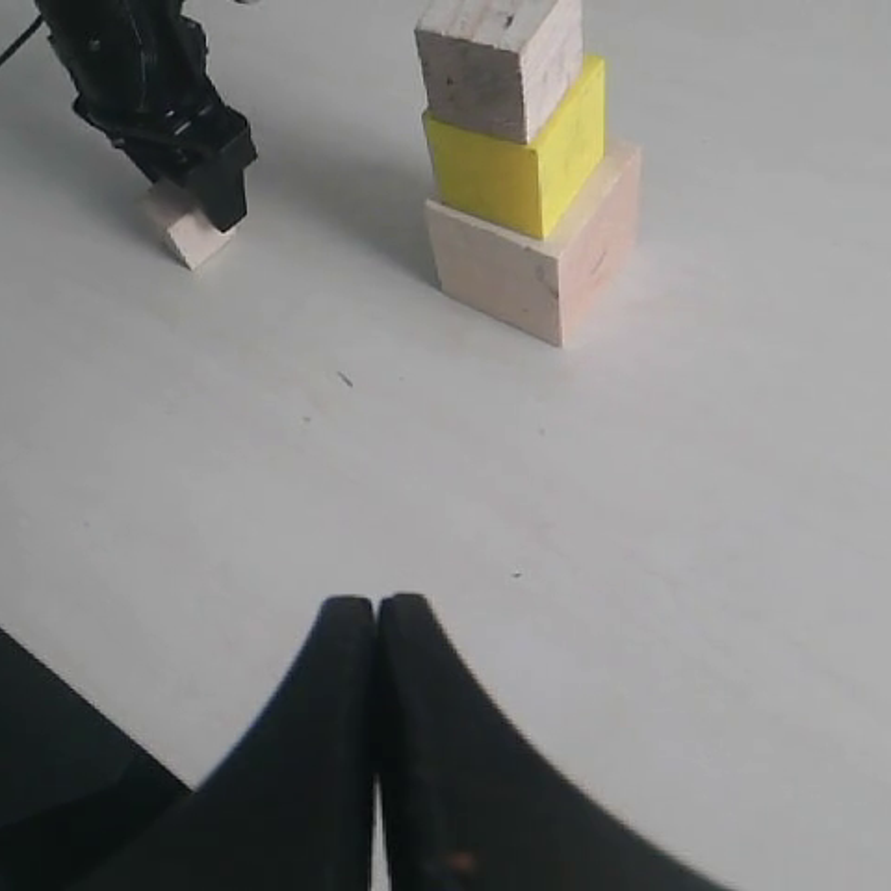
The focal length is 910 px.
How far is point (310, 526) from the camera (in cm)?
48.0
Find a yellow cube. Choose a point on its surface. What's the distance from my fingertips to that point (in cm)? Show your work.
Where the fingertips would meet: pixel (376, 667), depth ≈ 12.0 cm
Yellow cube: pixel (518, 186), depth ≈ 41.4 cm
Ahead = object depth - fingertip depth = 41.4 - 12.0 = 29.4 cm
Right of the fingertips ≈ 6.8 cm
Down from the fingertips ≈ -13.5 cm
Straight-line distance = sqrt(ahead^2 + right^2 + down^2) = sqrt(29.4^2 + 6.8^2 + (-13.5)^2) = 33.1 cm
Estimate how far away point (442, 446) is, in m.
0.49
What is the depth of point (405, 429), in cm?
49.6
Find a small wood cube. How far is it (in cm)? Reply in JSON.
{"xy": [502, 60], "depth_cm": 35.7}
